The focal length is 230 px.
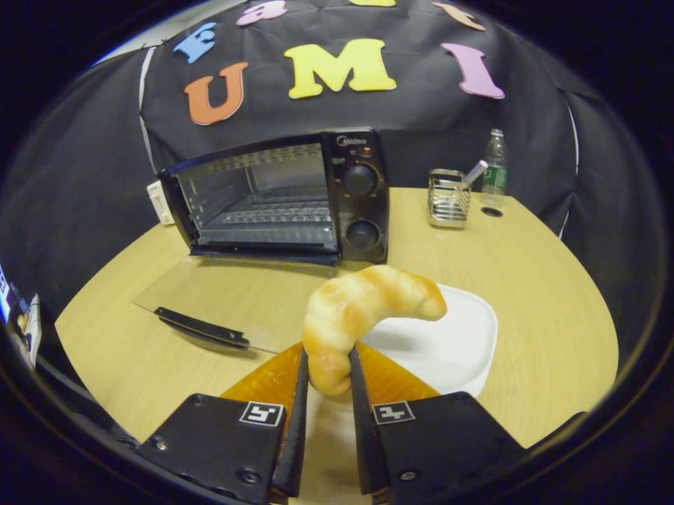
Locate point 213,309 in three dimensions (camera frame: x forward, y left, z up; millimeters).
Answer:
(251, 157, -83)

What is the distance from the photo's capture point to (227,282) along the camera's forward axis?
0.978 feet

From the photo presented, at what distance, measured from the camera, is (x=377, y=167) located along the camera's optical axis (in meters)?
0.21

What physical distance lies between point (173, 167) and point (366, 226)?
11.89 inches

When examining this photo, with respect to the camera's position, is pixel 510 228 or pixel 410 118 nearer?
pixel 510 228

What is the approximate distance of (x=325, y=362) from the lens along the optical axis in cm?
11.0

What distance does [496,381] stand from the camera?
5.33 inches

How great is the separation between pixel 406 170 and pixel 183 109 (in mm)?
954

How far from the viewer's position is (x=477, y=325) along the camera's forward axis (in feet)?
0.62

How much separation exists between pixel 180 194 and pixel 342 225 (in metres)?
0.26

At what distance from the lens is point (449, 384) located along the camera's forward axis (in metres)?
0.14

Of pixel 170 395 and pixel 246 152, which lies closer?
pixel 170 395

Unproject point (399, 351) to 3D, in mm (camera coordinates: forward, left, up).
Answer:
(182, -57, -102)

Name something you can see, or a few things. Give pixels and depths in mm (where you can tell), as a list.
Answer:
- wooden tabletop (543, 280)
- electric oven (283, 196): 465 mm
- white plate (465, 337): 181 mm
- croissant (360, 309): 127 mm

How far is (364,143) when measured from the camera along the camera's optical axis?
0.658 ft

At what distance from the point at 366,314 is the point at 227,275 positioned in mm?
261

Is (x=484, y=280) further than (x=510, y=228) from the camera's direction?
No

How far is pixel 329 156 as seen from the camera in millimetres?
215
